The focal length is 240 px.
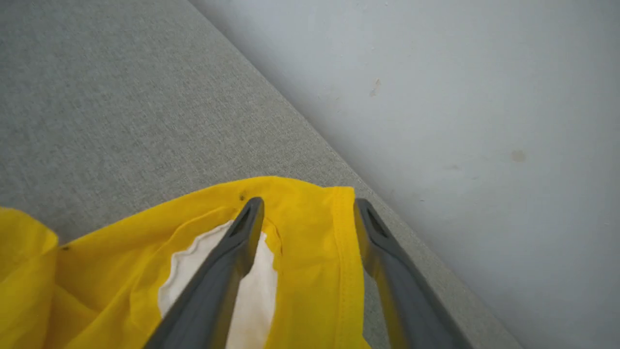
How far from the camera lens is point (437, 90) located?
0.566 ft

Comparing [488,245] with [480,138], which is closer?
[480,138]

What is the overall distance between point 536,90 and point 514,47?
28mm

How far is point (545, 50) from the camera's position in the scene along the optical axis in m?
0.118

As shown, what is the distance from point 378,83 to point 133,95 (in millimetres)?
189

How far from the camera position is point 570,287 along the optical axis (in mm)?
177

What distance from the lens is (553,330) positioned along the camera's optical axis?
211 millimetres

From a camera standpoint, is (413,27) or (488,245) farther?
(488,245)

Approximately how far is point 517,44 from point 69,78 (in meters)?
0.276

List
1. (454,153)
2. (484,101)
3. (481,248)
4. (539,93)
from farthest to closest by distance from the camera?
(481,248), (454,153), (484,101), (539,93)

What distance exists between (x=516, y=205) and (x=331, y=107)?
0.185 metres

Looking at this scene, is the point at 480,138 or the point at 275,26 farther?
the point at 275,26

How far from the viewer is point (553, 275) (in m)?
0.183

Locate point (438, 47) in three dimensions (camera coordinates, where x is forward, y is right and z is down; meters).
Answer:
(0.156, 0.087, -0.083)

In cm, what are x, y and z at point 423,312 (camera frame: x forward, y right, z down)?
(5.9, 2.9, 3.5)

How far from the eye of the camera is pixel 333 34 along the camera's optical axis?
0.208 metres

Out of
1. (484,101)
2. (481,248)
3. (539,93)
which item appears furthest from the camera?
(481,248)

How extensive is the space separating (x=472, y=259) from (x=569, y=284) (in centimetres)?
7.4

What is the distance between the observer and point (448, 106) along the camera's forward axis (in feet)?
0.567

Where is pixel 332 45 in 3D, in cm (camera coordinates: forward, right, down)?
(21.6, 2.3, -11.6)

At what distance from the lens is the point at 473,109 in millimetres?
162

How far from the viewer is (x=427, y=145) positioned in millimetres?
204
